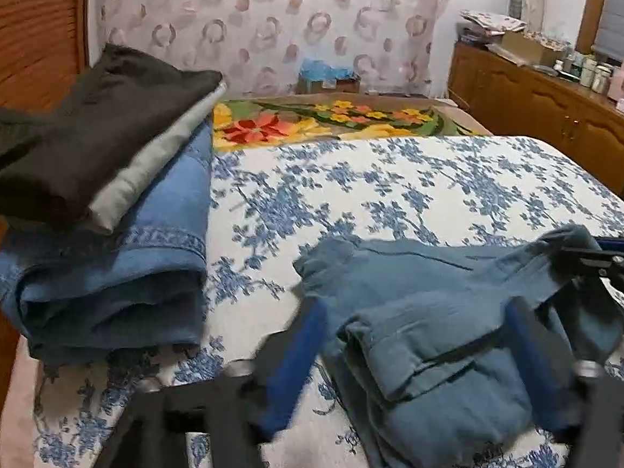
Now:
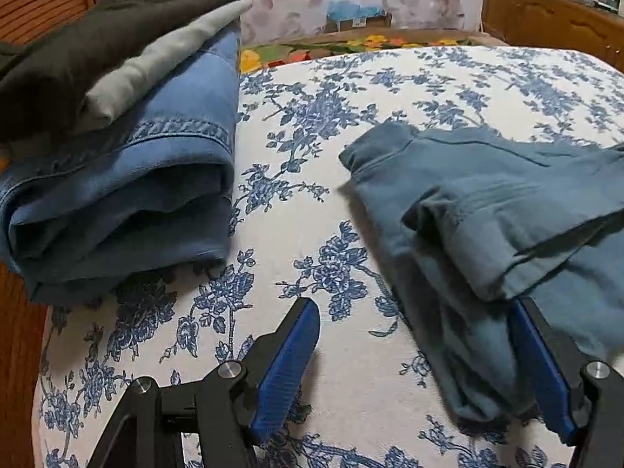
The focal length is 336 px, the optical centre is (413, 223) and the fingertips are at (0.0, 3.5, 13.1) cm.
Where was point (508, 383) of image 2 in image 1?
[418, 454]
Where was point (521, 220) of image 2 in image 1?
[427, 338]
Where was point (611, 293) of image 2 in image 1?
[508, 389]
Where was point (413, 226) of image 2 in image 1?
[344, 339]
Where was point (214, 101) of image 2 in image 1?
[191, 209]
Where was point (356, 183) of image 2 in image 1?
[305, 290]
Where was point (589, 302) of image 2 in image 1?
[488, 397]
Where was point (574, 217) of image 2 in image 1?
[478, 329]
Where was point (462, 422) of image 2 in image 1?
out of view
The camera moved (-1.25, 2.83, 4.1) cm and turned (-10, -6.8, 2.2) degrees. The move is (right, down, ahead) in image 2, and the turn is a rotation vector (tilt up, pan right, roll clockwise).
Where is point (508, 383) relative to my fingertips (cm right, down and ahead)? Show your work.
Match in image 1: (418, 454)
Lens distortion: too large to triangulate
Depth by eye ≈ 10.0 cm
Right of the camera ≈ 3.2 cm
Down from the camera ≈ 5.3 cm
Offset = (right, down, depth) − fingertips = (3.2, 5.3, 10.0) − (0.0, 3.5, 13.1) = (3.2, 1.8, -3.1) cm
Between the fingers? maybe
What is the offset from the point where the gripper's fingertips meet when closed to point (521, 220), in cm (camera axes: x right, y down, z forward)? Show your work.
Match in image 1: (427, 338)
Lens distortion: too large to triangulate
Depth by eye ≈ 11.5 cm
Right of the camera ≈ 3.9 cm
Down from the camera ≈ -0.1 cm
Offset = (right, down, depth) − fingertips = (3.9, -0.1, 11.5) − (0.0, 3.5, 13.1) = (3.9, -3.6, -1.6) cm
Between the fingers? no
